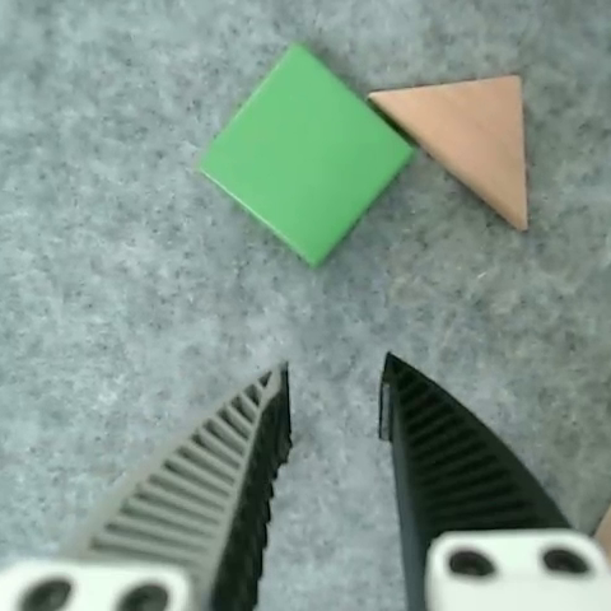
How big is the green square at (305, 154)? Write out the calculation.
Actual span ≈ 3.4 cm
Opposite edges: (246, 104), (367, 207)
Span in pixels = √((367 − 246)² + (207 − 104)²) = 159 px
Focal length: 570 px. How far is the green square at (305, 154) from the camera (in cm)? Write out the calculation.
Depth = focal length × actual span / span in pixels = 570 × 3.4 / 159 = 12.2 cm
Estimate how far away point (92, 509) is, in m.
0.150
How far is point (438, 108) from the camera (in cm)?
12.9
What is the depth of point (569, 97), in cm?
13.9
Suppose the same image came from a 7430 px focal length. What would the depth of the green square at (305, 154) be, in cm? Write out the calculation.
Depth = focal length × actual span / span in pixels = 7430 × 3.4 / 159 = 158.9 cm
